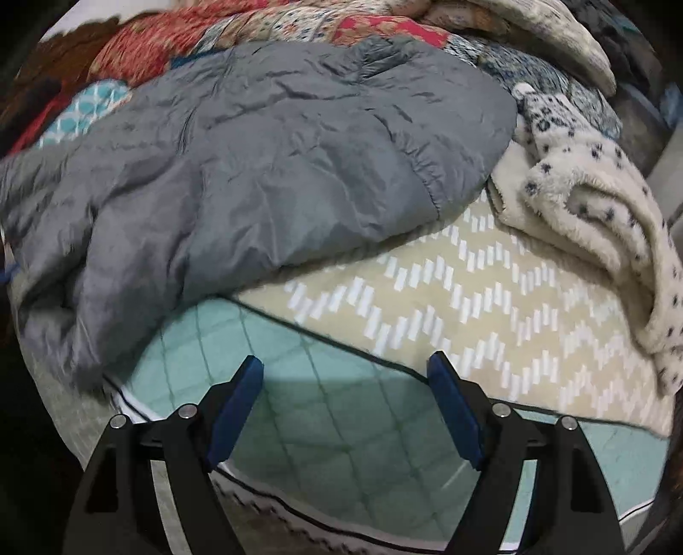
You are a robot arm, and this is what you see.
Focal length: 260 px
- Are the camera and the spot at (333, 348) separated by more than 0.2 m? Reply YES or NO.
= NO
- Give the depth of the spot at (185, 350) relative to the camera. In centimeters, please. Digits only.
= 12.0
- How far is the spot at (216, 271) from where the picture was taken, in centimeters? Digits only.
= 12.0
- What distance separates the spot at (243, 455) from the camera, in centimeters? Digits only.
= 9.7
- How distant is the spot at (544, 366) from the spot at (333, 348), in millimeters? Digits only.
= 123
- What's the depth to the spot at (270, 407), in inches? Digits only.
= 4.3
